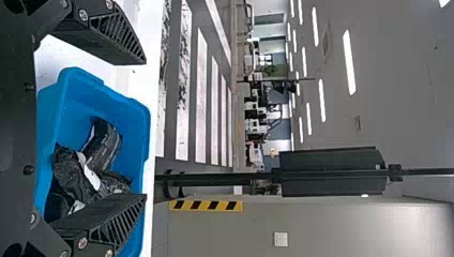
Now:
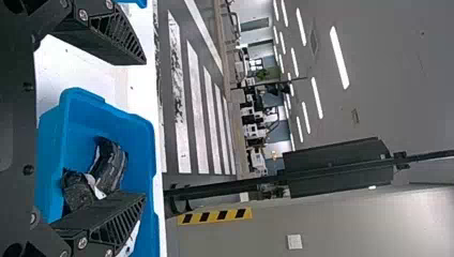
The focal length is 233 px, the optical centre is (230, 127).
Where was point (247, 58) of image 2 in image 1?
[257, 52]
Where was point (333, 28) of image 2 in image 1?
[347, 32]
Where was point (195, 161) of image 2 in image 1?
[193, 149]
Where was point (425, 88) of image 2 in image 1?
[431, 103]
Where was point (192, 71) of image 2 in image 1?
[200, 59]
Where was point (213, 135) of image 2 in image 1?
[214, 126]
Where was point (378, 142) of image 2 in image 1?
[375, 152]
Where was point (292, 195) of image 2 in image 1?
[284, 194]
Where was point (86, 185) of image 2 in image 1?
[76, 163]
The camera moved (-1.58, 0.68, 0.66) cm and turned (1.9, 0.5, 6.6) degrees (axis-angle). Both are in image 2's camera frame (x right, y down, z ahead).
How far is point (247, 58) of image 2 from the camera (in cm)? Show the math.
Same point in image 1: (257, 52)
Lens distortion: small
Without the rotation = (257, 52) rotated by (-1.9, -0.5, -6.6) degrees = (246, 58)
Parallax in x = 246 - 247 = -1 px, too small to triangulate
Depth by eye ~ 823.5 cm
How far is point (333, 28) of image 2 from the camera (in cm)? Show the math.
Same point in image 1: (347, 32)
Lens distortion: small
Without the rotation = (347, 32) rotated by (-1.9, -0.5, -6.6) degrees = (332, 29)
Parallax in x = 332 - 333 = -1 px, too small to triangulate
Depth by eye ~ 459.0 cm
